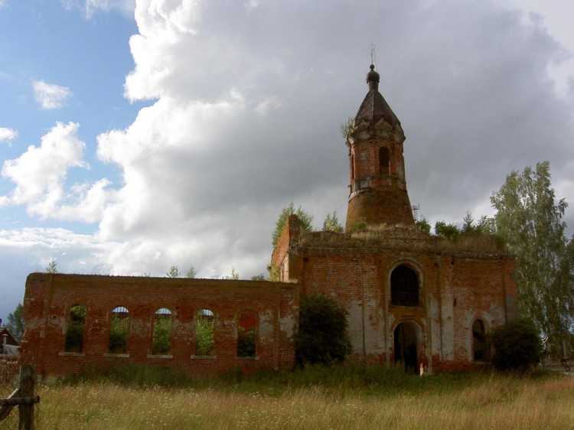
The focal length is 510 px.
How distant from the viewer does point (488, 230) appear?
2778cm

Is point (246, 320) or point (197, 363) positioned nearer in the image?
point (197, 363)

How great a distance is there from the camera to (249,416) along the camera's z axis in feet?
31.0

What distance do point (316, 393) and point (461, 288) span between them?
32.9 ft

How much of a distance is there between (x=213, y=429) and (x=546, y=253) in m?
25.4

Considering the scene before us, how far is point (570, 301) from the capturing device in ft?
90.2

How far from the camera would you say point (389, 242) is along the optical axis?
2056 centimetres

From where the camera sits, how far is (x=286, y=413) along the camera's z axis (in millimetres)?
9758

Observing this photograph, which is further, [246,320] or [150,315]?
[246,320]

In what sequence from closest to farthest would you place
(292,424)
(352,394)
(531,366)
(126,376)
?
(292,424)
(352,394)
(126,376)
(531,366)

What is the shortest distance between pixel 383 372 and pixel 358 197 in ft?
29.5

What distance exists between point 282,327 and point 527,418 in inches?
394

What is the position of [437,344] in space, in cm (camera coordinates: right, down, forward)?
(575, 496, 1969)

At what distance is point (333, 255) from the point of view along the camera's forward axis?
20000mm

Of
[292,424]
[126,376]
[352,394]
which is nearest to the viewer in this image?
[292,424]

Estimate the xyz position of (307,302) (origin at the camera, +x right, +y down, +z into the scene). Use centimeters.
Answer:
(73, 317, 1862)

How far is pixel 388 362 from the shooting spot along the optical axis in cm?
1906

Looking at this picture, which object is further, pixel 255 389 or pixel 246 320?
pixel 246 320

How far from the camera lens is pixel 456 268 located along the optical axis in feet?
67.9

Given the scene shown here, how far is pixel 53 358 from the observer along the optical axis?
57.0 feet

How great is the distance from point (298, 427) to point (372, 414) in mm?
2015

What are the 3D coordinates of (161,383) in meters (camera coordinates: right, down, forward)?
(-3.89, 5.24, 16.00)

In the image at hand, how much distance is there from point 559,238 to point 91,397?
26.2 meters
